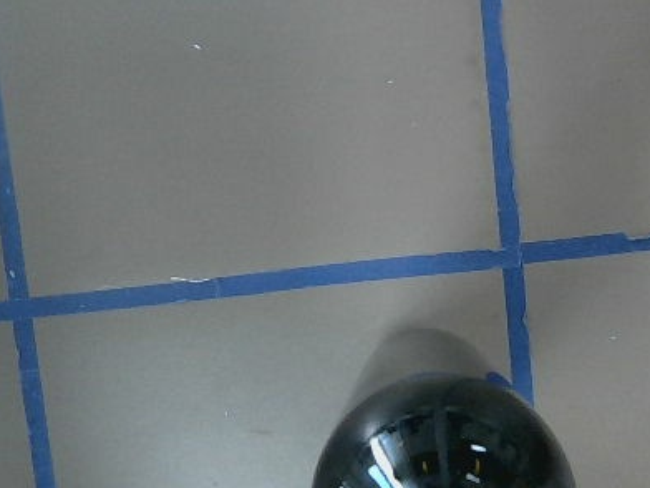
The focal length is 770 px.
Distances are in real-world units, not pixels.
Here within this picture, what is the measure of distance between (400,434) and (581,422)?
197 millimetres

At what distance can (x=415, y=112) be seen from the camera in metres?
0.364

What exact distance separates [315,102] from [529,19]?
10.7cm

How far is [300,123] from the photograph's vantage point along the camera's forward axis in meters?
0.372

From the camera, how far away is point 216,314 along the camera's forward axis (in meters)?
0.380

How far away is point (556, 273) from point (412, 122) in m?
0.099

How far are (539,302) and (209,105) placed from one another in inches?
7.23

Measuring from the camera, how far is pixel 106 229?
38.7 cm

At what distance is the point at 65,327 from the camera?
391 millimetres

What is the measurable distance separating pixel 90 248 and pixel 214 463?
122 millimetres

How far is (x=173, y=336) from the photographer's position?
384mm

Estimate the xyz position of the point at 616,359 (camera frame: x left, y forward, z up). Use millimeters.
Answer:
(-139, 354, -55)

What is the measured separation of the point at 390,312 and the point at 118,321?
0.134 m

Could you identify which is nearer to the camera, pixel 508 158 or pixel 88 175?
pixel 508 158

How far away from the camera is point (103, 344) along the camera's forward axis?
389 millimetres

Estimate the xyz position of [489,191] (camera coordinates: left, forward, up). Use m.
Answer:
(-0.078, 0.360, 0.025)

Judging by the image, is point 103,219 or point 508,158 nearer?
point 508,158

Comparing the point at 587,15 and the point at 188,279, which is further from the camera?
the point at 188,279

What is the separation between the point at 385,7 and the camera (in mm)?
365

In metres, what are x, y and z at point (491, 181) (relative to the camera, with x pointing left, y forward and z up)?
(-0.079, 0.360, 0.030)

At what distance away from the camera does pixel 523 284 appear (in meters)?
0.359
